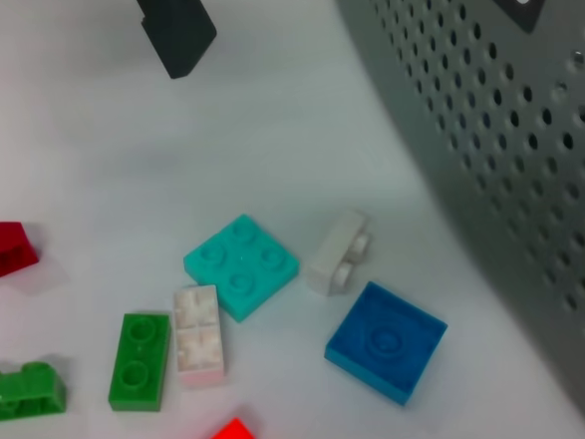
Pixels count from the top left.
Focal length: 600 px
What's the range from the camera to pixel column 252, row 136?
275 mm.
Tell me if pixel column 527, row 68 is nearer to the camera than 360 mm. (yes/no)
yes
Check whether the distance from the camera to pixel column 334, row 209 exceeds 400 mm. (yes/no)
no
nearer the camera? pixel column 258, row 194 or pixel column 426, row 377
Pixel column 426, row 377 is closer to the camera.
What is the distance between the camera and pixel column 508, row 335?
Estimated at 220 mm.
Estimate the distance from the camera to pixel column 406, row 384.
196 mm.
